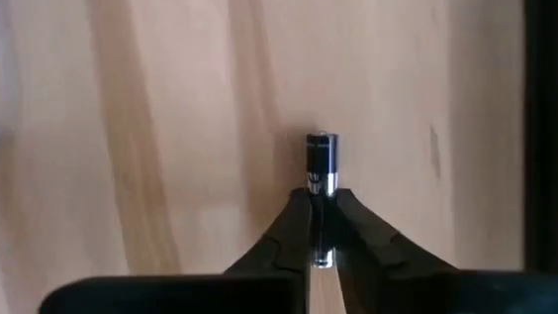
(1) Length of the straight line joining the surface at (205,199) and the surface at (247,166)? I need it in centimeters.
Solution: 1.8 cm
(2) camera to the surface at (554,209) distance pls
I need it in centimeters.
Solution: 10.1 cm
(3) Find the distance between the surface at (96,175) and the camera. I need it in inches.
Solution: 4.1 in
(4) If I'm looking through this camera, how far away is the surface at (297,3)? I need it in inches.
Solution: 3.7 in
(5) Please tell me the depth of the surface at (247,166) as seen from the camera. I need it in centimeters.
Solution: 10.4 cm
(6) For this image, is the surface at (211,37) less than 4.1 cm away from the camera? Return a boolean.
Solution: False
